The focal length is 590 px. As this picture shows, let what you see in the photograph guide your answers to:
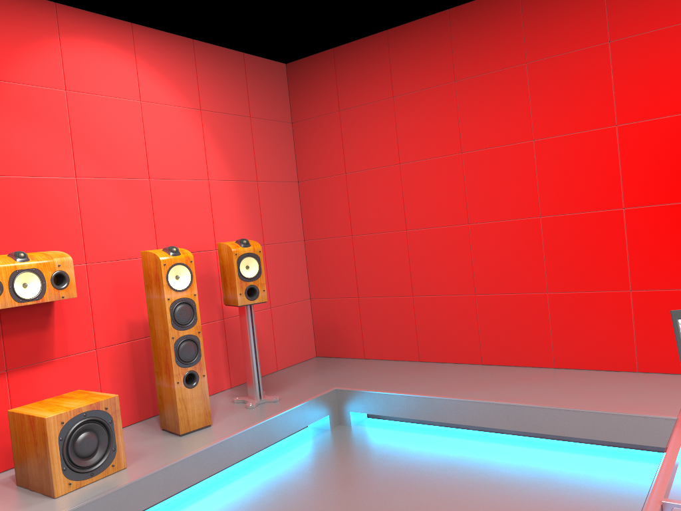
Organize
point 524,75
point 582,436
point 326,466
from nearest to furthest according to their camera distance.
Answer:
point 582,436 → point 326,466 → point 524,75

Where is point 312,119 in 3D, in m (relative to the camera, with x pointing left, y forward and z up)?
(0.23, 4.86, 1.12)

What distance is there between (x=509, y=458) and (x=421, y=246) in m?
1.72

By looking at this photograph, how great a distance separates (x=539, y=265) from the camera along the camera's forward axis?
3882 mm

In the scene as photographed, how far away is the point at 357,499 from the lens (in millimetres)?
2826

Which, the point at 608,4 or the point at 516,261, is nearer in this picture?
the point at 608,4

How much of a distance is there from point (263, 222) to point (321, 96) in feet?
3.72

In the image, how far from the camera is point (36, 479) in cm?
265

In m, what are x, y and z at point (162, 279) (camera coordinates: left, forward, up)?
(0.97, 3.22, -0.13)

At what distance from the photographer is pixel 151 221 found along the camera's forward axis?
379cm

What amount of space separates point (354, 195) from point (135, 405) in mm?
2226

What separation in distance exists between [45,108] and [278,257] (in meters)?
2.04

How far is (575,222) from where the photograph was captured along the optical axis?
3726 millimetres

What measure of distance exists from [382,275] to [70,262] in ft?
7.56

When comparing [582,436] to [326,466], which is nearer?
[582,436]

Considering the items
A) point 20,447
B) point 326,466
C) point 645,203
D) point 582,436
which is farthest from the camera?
point 645,203

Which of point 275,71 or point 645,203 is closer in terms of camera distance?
point 645,203

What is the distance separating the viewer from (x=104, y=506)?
2562mm

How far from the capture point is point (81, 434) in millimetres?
2695

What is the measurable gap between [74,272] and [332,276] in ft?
7.30

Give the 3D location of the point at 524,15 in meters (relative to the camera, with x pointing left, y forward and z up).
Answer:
(-1.18, 3.80, 1.54)

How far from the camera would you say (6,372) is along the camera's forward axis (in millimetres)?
3022

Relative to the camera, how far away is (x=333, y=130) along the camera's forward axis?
15.6 feet
